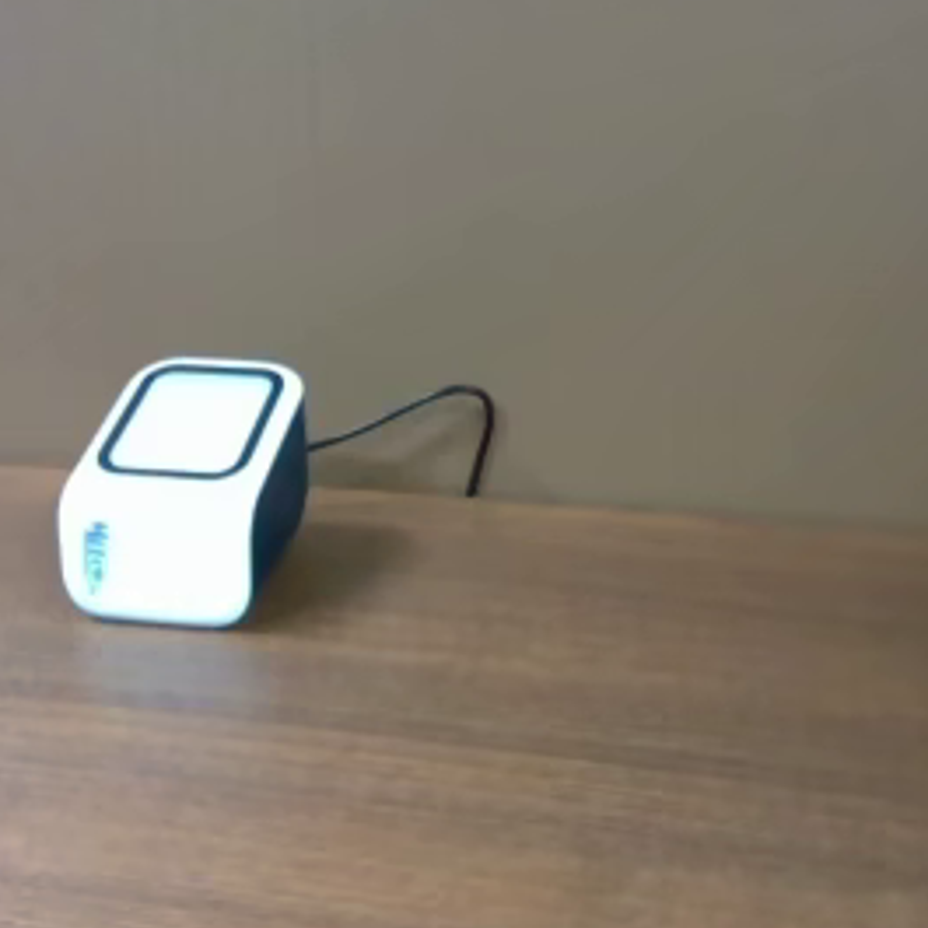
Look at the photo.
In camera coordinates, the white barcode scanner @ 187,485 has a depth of 19.3 in.
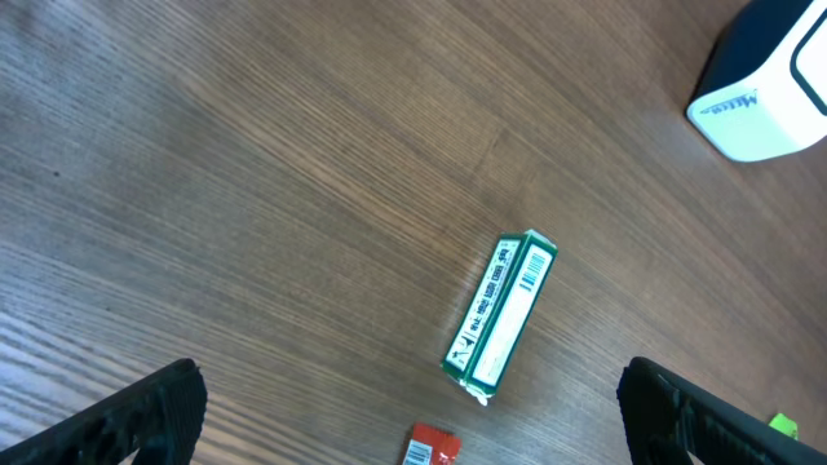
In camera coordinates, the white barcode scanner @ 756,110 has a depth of 12.1 in.
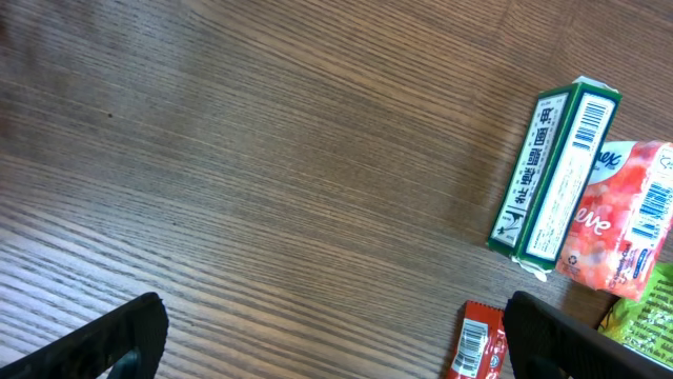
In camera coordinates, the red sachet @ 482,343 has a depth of 8.0 in.
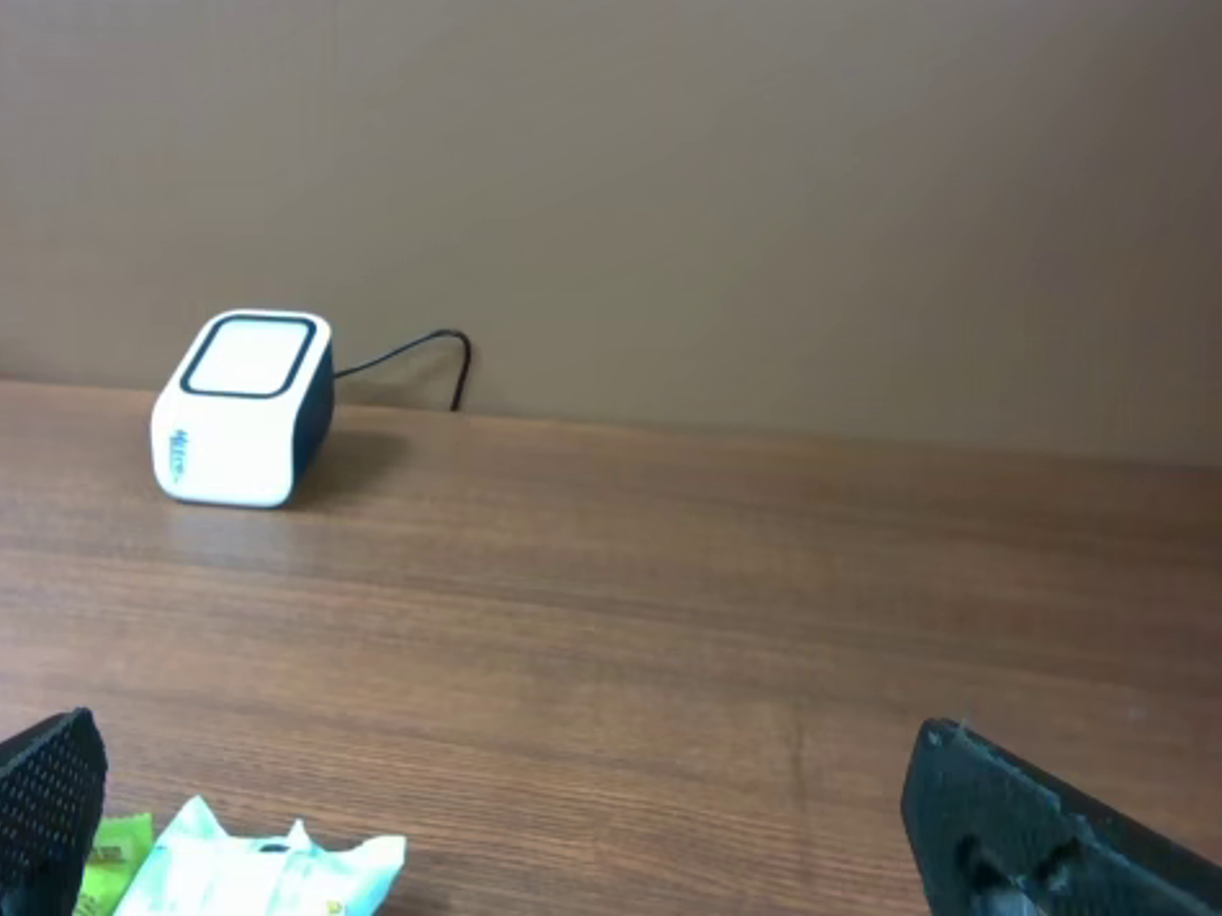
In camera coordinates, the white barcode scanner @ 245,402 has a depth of 19.3 in.
